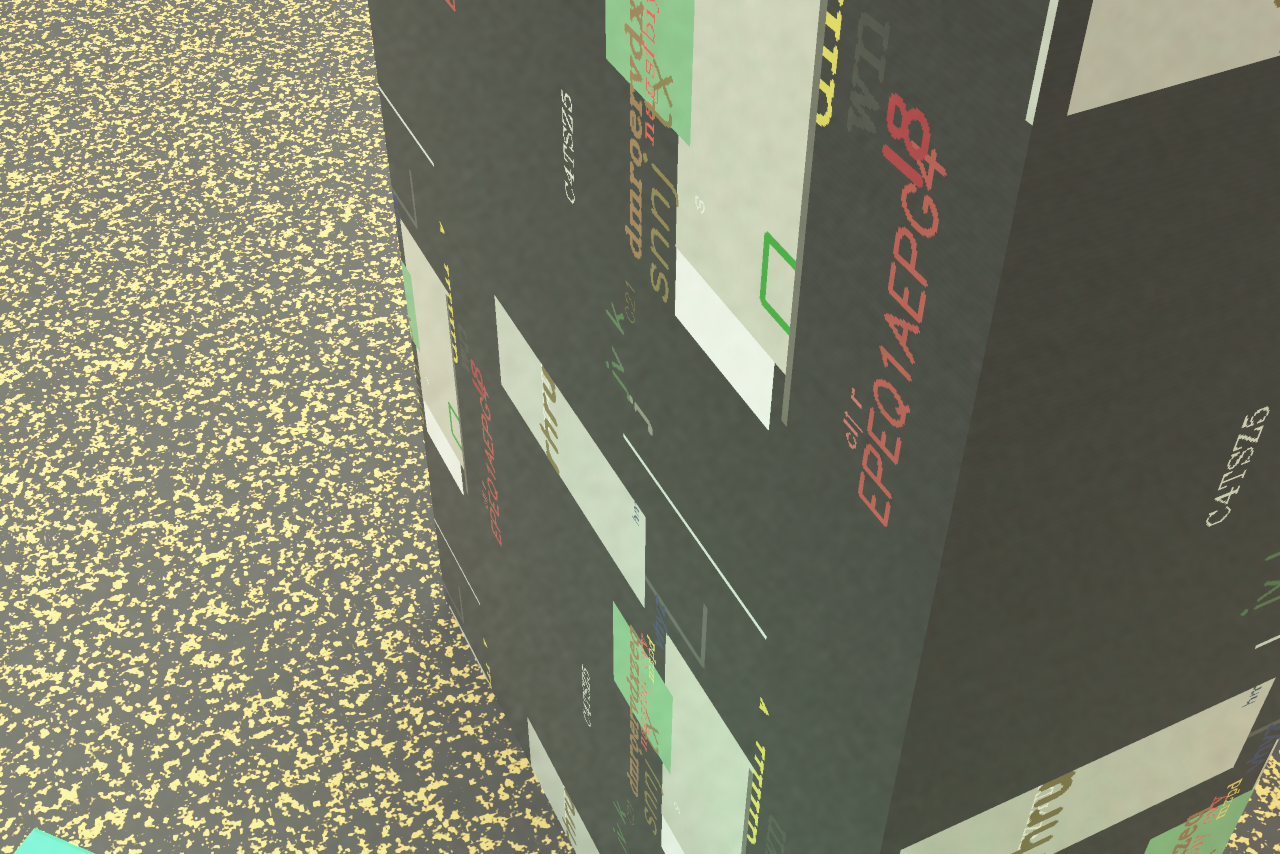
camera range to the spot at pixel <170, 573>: 33.6 centimeters
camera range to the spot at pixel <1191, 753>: 17.0 centimeters
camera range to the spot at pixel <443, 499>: 29.7 centimeters
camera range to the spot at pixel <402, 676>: 31.5 centimeters
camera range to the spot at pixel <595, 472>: 19.8 centimeters
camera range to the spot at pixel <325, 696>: 31.1 centimeters
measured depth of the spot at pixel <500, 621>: 28.3 centimeters
